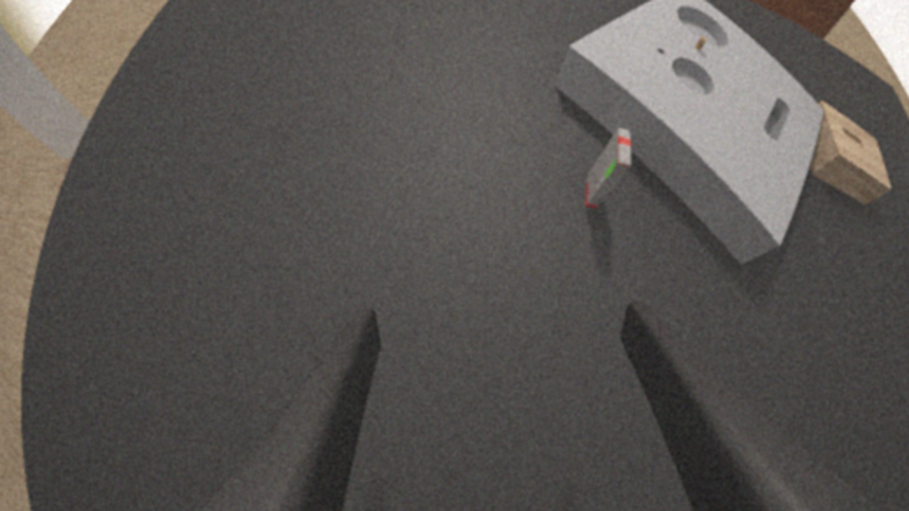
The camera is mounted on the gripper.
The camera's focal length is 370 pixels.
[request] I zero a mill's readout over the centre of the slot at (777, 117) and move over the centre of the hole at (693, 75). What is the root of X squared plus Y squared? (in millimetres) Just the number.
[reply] 85
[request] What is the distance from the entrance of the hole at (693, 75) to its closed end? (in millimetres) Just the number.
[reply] 13
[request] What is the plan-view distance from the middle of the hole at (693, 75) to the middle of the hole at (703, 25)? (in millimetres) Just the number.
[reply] 84
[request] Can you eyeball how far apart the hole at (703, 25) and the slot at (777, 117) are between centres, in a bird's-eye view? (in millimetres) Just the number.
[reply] 104
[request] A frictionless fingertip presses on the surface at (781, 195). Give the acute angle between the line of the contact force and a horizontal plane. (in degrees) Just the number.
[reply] 90
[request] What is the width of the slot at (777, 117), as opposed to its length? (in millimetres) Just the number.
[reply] 16
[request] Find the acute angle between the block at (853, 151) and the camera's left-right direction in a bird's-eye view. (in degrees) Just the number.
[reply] 14
